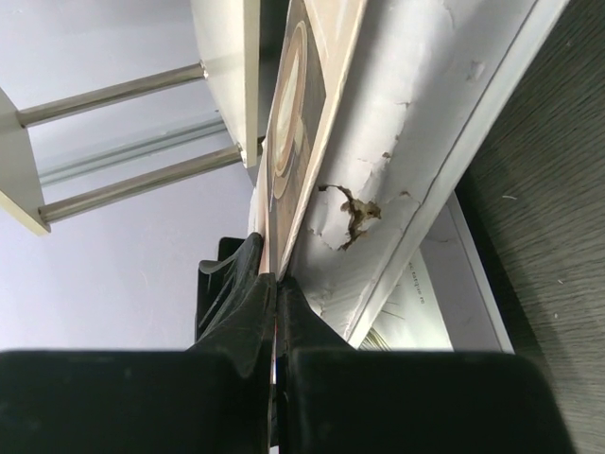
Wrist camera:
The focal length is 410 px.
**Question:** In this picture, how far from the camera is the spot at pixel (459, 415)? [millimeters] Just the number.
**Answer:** 31

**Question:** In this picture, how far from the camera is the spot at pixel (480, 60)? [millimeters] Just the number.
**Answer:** 87

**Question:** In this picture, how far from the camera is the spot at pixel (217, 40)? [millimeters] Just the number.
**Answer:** 463

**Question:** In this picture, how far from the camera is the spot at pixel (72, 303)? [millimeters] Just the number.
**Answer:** 856

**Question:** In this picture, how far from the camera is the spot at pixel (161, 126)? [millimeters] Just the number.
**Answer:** 957

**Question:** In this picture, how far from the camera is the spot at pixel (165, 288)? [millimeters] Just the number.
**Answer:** 896

